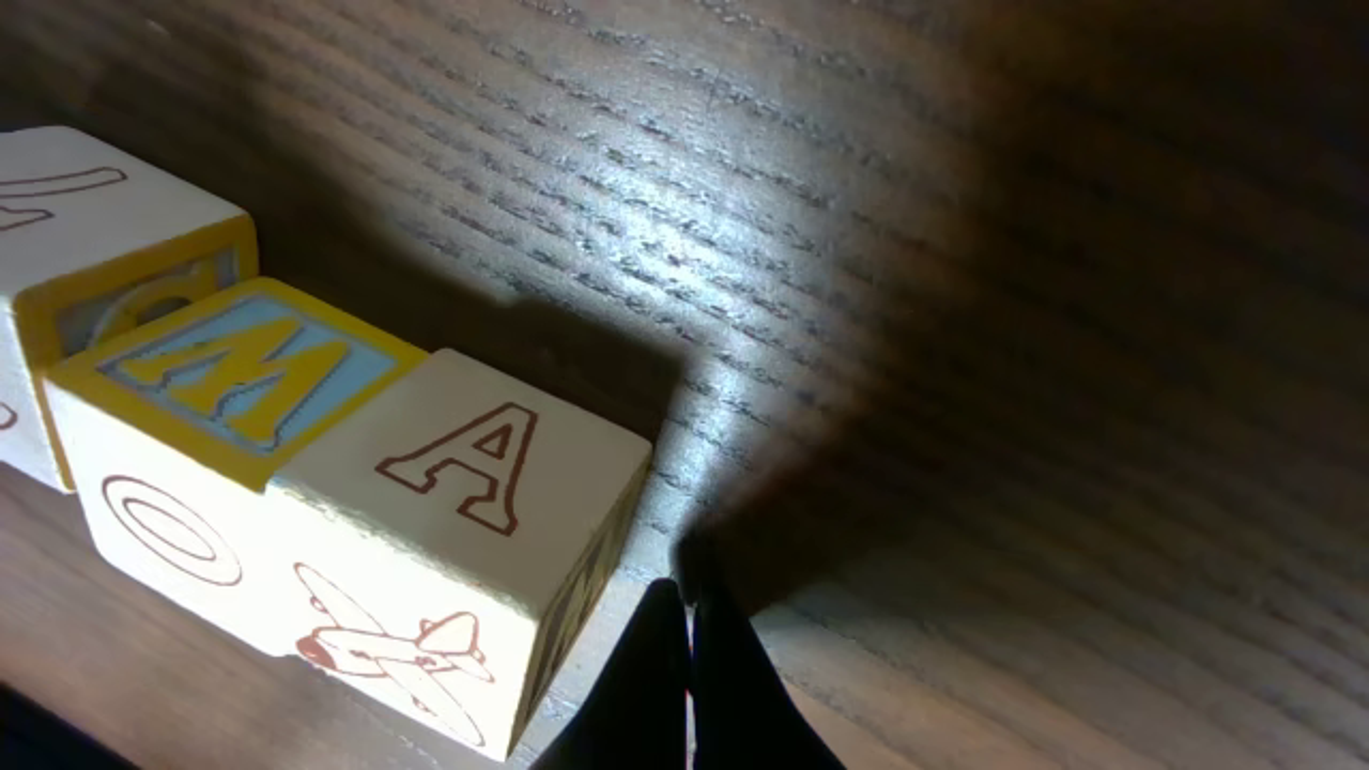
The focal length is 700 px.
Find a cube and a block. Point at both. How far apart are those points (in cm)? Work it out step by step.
Cube: at (193, 398), depth ≈ 7.4 cm
Block: at (454, 503), depth ≈ 6.9 cm
Difference across the image ≈ 3.2 cm
Depth difference = 7.4 − 6.9 = 0.5 cm
Distance = √(difference across the image² + depth difference²) = √(3.2² + 0.5²) = 3.2 cm
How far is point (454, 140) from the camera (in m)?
0.075
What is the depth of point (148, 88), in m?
0.086
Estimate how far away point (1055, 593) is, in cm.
7.7
